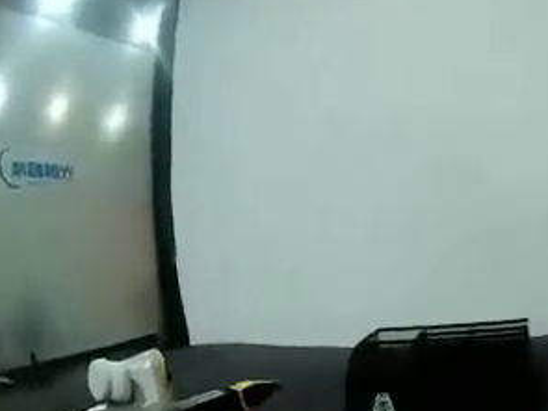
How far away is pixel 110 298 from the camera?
1073 millimetres

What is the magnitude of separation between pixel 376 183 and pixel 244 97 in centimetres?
47.8

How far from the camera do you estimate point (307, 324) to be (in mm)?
943

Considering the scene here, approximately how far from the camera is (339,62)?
92.6 centimetres

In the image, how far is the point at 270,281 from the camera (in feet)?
3.321

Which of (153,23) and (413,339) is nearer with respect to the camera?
(413,339)

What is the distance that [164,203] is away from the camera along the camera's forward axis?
49.57 inches

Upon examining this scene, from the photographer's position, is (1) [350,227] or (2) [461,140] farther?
(1) [350,227]

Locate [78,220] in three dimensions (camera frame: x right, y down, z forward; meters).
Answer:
(-0.563, 0.022, 1.026)

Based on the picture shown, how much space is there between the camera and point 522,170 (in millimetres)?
661

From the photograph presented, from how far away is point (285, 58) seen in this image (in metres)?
1.025

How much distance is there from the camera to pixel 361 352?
1.558ft

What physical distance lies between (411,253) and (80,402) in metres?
0.769

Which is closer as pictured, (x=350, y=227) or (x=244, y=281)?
(x=350, y=227)

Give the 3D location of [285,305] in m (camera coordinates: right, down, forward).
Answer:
(0.024, 0.253, 0.984)

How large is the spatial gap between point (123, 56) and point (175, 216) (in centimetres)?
56.9

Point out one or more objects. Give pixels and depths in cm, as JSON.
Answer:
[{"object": "holder", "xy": [439, 361], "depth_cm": 42.4}]

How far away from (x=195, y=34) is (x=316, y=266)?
0.901 metres
